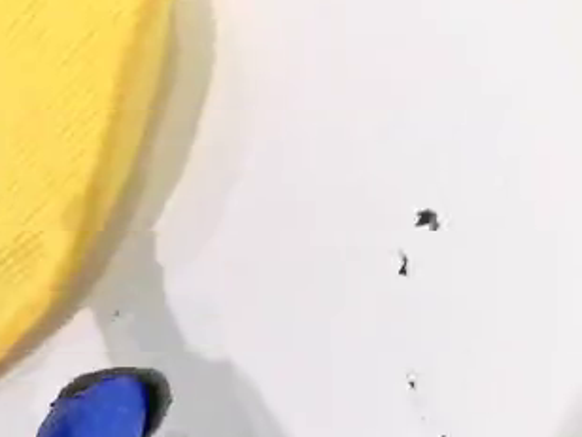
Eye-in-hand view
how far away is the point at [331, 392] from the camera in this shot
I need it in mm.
132 millimeters.
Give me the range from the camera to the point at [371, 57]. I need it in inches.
5.1 inches.
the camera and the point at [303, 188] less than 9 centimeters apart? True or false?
False.
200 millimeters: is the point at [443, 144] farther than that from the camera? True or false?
False.
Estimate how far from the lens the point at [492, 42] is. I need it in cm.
12.0 centimeters.
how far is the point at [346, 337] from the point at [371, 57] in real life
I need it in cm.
4.2 centimeters.
